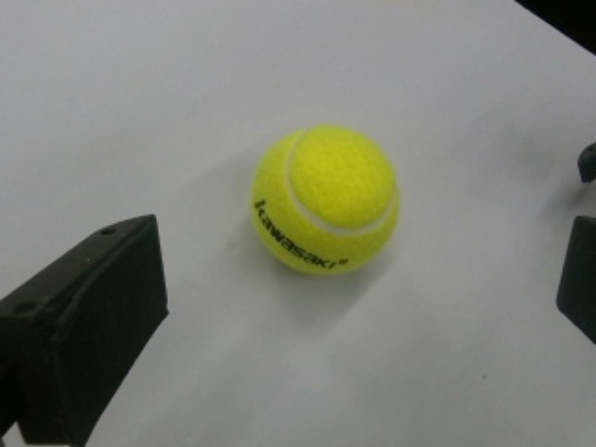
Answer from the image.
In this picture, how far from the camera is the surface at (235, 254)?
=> 19.8cm
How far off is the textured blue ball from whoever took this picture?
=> No textured blue ball in view, so I can't say.
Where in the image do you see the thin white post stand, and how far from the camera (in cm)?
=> No thin white post stand in view, so I can't say.
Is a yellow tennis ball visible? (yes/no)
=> Yes
